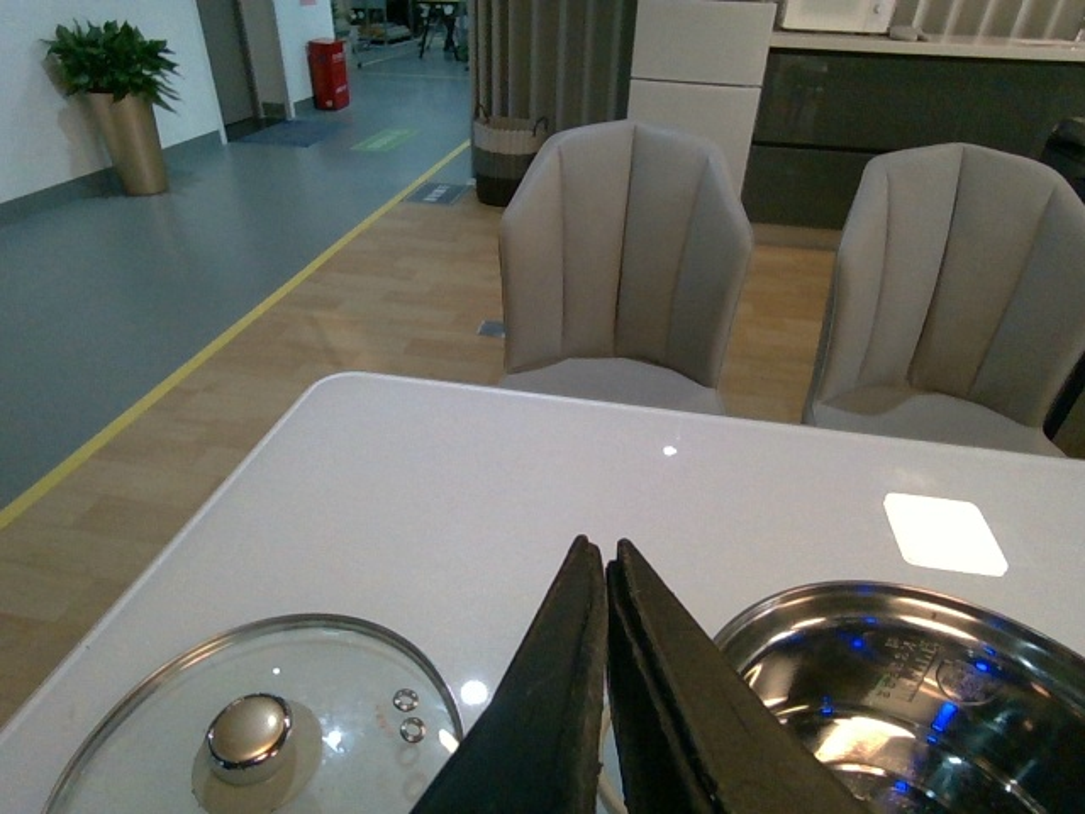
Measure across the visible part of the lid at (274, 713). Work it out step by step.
Physical span: about 22.8 cm
Opposite edges: (109, 713), (456, 713)
Apparent span = 456 - 109 = 347 px
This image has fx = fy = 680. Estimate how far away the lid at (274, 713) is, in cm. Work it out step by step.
Distance from the camera = focal length * physical span / apparent span = 680 * 22.8 / 347 = 44.7 cm
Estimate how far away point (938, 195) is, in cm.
122.2
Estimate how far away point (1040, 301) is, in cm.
121.0
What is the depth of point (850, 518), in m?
0.64
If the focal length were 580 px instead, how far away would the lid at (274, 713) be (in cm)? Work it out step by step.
Distance from the camera = focal length * physical span / apparent span = 580 * 22.8 / 347 = 38.1 cm
